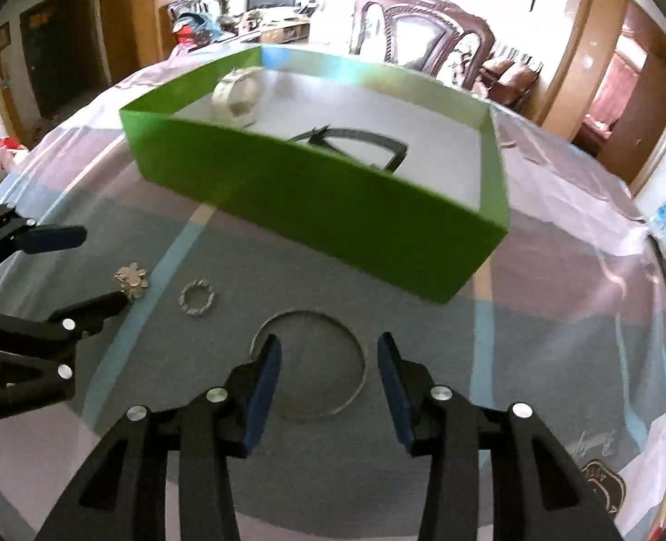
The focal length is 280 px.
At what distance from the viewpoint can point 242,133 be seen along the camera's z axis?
12.7cm

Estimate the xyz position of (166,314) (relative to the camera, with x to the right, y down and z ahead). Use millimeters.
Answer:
(-99, 26, 146)

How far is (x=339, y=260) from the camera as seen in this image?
0.180m

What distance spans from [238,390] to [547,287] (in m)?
0.244

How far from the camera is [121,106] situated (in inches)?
11.99

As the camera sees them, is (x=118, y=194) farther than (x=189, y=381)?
Yes

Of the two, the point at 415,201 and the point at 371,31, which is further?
the point at 371,31

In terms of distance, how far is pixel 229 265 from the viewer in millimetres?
170

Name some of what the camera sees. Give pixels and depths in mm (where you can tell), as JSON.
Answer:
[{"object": "dark carved wooden chair", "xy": [421, 32]}, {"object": "green cardboard box", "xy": [316, 201], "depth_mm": 146}, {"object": "thin metal bangle", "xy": [309, 368]}, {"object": "pale chunky bracelet", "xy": [238, 96]}, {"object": "dark curved hair clip", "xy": [357, 144]}]

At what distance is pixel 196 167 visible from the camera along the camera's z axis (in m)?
0.164

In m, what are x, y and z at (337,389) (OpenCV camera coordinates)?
(0.003, 0.061, 0.136)

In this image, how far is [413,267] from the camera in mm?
155

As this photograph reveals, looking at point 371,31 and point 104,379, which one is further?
point 371,31

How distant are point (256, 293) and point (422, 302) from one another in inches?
4.00

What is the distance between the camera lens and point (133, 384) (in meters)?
0.119

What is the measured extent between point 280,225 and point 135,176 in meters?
0.168

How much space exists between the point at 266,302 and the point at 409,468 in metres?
0.122

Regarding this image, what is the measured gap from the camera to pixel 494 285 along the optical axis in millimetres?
185
